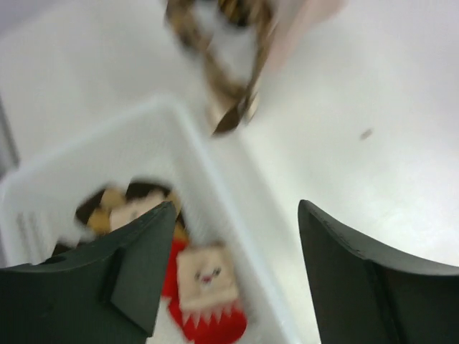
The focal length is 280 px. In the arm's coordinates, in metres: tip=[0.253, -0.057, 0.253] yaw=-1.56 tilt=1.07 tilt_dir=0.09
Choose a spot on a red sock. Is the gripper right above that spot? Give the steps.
Red sock: pixel (208, 315)
Where the gripper would land: (265, 221)
Error right in the picture ≈ -0.070 m
Error up in the picture ≈ -0.116 m
Picture right, in the arm's axes = (cos(yaw), sin(yaw)) = (cos(-1.56), sin(-1.56)) = (0.011, -1.000)
Picture up, in the arm's axes = (-sin(yaw), cos(yaw)) = (1.000, 0.011)
Move = error right × picture right + error up × picture up = -0.070 × (0.011, -1.000) + (-0.116) × (1.000, 0.011) = (-0.117, 0.069) m
Target = tip + move = (0.253, -0.057) + (-0.117, 0.069) = (0.136, 0.012) m
Length of the move = √((-0.117)² + 0.069²) = 0.136 m
Lined up (within 0.02 m)? 0.136 ≥ 0.02, so no
